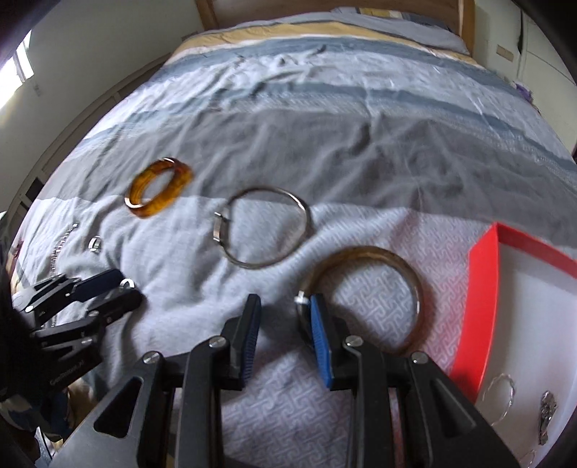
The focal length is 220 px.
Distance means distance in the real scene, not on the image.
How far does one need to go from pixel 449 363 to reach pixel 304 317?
0.306 ft

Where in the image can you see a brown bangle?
(364, 295)

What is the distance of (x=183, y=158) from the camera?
0.715ft

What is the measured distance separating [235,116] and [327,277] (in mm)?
239

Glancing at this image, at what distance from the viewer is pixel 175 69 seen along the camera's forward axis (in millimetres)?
674

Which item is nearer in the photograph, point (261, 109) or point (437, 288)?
point (437, 288)

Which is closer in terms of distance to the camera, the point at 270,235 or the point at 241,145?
the point at 270,235

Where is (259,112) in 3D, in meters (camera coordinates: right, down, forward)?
(-0.033, -0.166, 0.248)

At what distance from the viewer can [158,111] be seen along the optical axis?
358mm

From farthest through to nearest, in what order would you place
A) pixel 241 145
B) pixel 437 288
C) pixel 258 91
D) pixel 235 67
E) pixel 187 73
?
1. pixel 187 73
2. pixel 235 67
3. pixel 258 91
4. pixel 241 145
5. pixel 437 288

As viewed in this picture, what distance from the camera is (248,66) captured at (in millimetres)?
414

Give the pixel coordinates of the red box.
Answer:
(519,317)

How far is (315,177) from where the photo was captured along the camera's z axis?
171mm

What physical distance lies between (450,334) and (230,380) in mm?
120

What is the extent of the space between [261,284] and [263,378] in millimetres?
57

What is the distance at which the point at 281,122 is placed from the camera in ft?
0.741

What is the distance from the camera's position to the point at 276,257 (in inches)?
5.57

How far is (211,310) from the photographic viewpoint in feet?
0.419

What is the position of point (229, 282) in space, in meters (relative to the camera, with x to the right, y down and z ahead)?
(-0.036, 0.026, 0.137)
